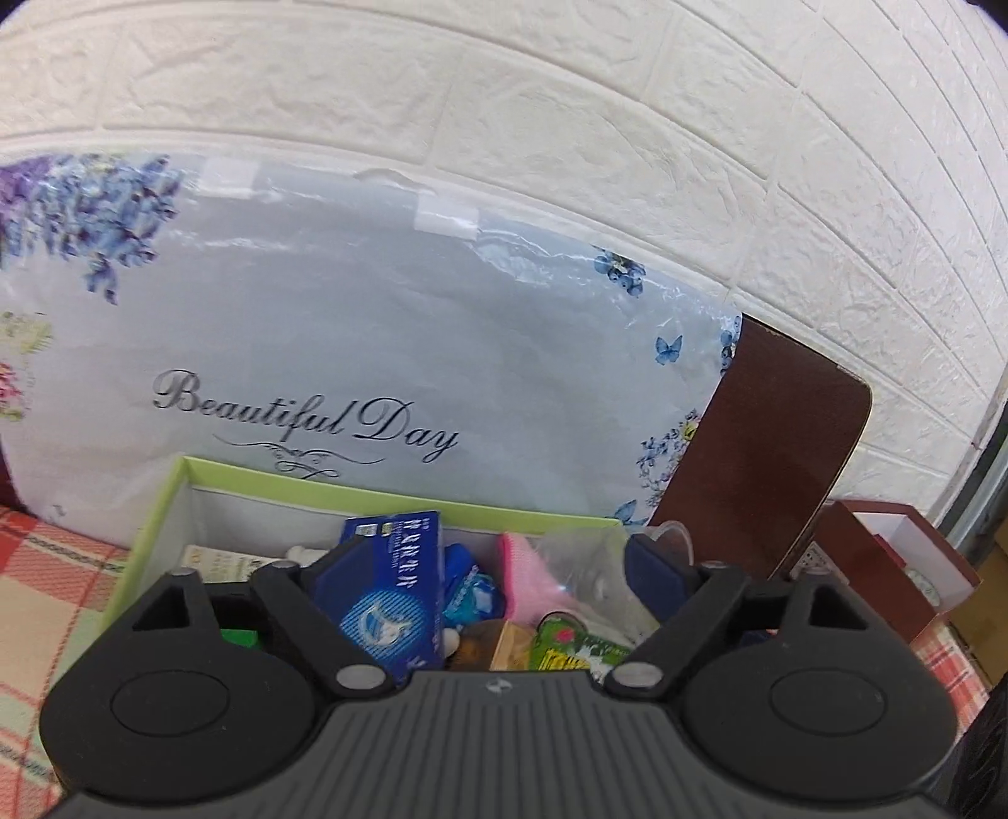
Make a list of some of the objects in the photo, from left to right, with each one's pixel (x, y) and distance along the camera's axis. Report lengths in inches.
green-rimmed white storage box: [201, 502]; 9.3 in
floral plastic sheet: [293, 320]; 8.1 in
blue cardboard box: [397, 620]; 7.5 in
pink object: [531, 592]; 10.1 in
green packet: [561, 642]; 8.5 in

